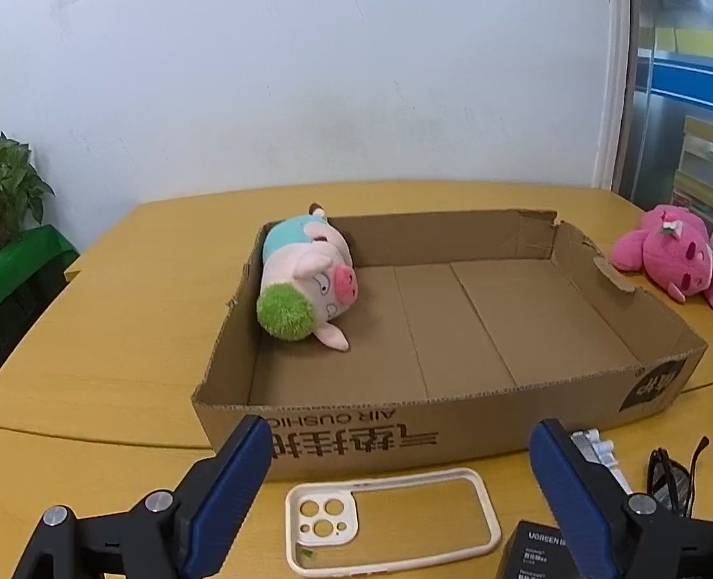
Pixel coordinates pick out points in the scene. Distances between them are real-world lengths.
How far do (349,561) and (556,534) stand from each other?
139mm

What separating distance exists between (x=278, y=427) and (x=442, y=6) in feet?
3.15

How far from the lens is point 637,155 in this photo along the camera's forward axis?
907 millimetres

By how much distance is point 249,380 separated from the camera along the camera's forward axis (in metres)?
0.36

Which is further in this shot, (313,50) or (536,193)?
(536,193)

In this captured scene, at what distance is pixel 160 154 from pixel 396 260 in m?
0.75

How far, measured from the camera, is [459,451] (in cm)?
27.4

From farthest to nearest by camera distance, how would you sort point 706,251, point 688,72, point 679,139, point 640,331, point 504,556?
point 679,139 → point 688,72 → point 706,251 → point 640,331 → point 504,556

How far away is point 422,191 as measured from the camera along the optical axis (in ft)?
2.98

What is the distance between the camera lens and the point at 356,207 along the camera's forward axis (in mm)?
816

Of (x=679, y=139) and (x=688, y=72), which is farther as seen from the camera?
(x=679, y=139)

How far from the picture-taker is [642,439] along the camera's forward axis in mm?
281

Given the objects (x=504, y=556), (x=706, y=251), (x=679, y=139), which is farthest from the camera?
(x=679, y=139)

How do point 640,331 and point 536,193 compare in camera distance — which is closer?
point 640,331

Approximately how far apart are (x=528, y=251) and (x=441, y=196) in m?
0.35

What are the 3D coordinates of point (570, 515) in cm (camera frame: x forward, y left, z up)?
(6.9, -4.7, -5.1)

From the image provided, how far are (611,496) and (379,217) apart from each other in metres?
0.50

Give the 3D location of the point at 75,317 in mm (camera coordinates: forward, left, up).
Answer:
(502, 437, -35)

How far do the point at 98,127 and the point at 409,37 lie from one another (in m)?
0.84

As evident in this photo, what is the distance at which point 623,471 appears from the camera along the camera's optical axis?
257 millimetres

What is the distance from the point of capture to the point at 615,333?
0.41 meters

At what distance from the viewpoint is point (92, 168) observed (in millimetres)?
910

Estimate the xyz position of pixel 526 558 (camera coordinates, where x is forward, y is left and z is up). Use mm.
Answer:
(177, -95, -157)
